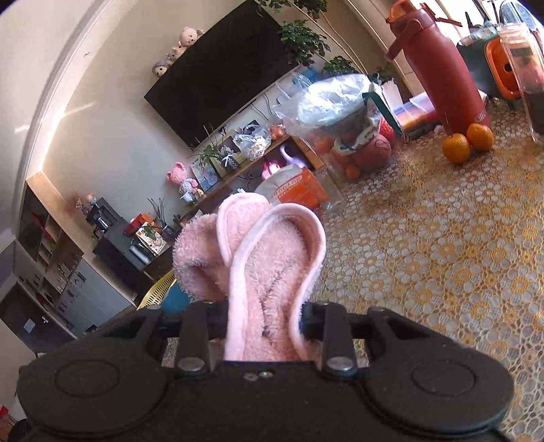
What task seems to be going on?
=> Picking up a fuzzy pink item
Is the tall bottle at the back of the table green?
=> No, the tall bottle at the back of the table is red.
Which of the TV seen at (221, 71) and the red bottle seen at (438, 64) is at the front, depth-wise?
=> The red bottle
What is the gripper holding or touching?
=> It is holding a soft, fuzzy pink item between its black fingers.
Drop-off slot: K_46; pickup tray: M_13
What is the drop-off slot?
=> The drop-off slot is K_46.
